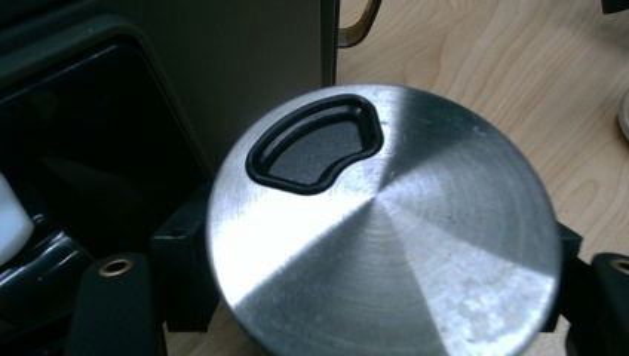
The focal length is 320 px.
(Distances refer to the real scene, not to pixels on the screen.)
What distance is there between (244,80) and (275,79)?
0.50 inches

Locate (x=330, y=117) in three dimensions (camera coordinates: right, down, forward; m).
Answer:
(0.004, -0.016, 0.083)

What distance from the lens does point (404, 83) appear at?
8.68 inches

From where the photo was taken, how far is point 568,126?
195 mm

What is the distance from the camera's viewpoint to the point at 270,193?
2.92 inches

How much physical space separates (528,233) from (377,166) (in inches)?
1.34

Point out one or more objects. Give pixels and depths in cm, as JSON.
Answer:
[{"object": "round shiny metal lid", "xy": [381, 223], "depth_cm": 6.9}]

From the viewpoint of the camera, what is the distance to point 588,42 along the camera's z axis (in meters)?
0.24

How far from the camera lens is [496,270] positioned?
0.06 metres

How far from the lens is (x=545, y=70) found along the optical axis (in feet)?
0.73

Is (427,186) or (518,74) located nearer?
(427,186)

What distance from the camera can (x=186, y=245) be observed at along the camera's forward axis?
7.2cm

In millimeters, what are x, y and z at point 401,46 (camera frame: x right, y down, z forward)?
(66, -100, 245)

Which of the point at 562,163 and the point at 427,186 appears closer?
the point at 427,186

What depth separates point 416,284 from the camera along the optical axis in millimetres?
62

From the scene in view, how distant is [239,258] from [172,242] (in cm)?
1.7

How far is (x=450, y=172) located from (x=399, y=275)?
2.7cm
